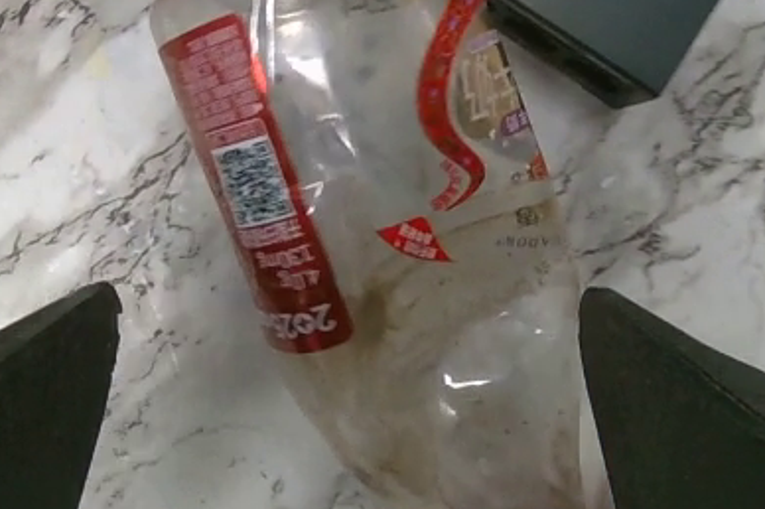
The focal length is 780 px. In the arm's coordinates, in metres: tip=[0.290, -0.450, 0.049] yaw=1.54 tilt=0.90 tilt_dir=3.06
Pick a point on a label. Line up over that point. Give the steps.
Label: pixel (215, 75)
Spot straight below the gripper: (348, 303)
Error right in the picture ≈ -0.021 m
Error up in the picture ≈ 0.038 m
Picture right, in the arm's axes = (cos(yaw), sin(yaw)) = (cos(1.54), sin(1.54)) = (0.031, 1.000)
Picture up, in the arm's axes = (-sin(yaw), cos(yaw)) = (-1.000, 0.031)
Move = error right * picture right + error up * picture up = -0.021 * (0.031, 1.000) + 0.038 * (-1.000, 0.031) = (-0.039, -0.020) m
Goal = tip + move = (0.290, -0.450) + (-0.039, -0.020) = (0.251, -0.470) m
Length of the move = sqrt((-0.039)^2 + (-0.020)^2) = 0.044 m
Lined up before moving (within 0.02 m)? 0.044 >= 0.02, so no
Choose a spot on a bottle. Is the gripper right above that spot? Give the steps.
Bottle: pixel (340, 72)
Spot straight below the gripper: (348, 303)
Error right in the picture ≈ -0.001 m
Error up in the picture ≈ 0.039 m
Picture right, in the arm's axes = (cos(yaw), sin(yaw)) = (cos(1.54), sin(1.54)) = (0.031, 1.000)
Picture up, in the arm's axes = (-sin(yaw), cos(yaw)) = (-1.000, 0.031)
Move = error right * picture right + error up * picture up = -0.001 * (0.031, 1.000) + 0.039 * (-1.000, 0.031) = (-0.039, 0.000) m
Goal = tip + move = (0.290, -0.450) + (-0.039, 0.000) = (0.251, -0.450) m
Length of the move = sqrt((-0.039)^2 + 0.000^2) = 0.039 m
Lined up (within 0.02 m)? 0.039 >= 0.02, so no
